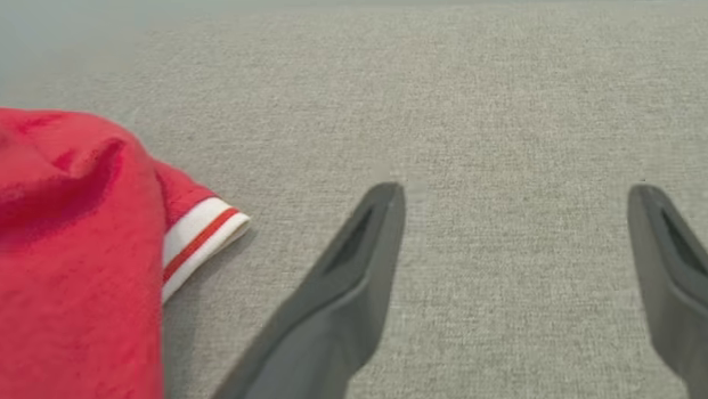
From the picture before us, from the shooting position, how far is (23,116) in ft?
0.816

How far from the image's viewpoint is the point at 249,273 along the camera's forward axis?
8.46 inches

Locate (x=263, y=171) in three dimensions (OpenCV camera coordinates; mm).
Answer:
(-37, -12, 256)

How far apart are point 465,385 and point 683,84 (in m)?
0.186

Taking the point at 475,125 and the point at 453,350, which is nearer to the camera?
the point at 453,350

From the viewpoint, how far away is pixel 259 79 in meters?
0.322

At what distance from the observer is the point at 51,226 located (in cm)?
18.1

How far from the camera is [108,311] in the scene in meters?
0.173

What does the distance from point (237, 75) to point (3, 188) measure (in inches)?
6.80

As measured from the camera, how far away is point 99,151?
7.65 inches

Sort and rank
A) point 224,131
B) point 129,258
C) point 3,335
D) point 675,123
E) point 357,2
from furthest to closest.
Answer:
1. point 357,2
2. point 224,131
3. point 675,123
4. point 129,258
5. point 3,335

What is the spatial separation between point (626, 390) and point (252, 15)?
1.163 feet

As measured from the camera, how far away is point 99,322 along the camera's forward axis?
0.562ft

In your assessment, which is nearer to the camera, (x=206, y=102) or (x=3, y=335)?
(x=3, y=335)

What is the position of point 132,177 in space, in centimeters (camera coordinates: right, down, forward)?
(-6.9, -0.7, 19.9)

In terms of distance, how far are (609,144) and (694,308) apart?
169 millimetres

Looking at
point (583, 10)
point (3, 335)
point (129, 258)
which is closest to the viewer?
point (3, 335)

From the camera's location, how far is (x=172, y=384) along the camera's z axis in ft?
0.622

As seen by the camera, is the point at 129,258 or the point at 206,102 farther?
the point at 206,102

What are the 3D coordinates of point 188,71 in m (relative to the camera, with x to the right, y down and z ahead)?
(-0.092, -0.074, 0.346)

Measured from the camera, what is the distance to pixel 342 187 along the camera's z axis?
0.237 metres

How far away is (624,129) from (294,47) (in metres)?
0.204

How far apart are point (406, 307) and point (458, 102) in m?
0.119
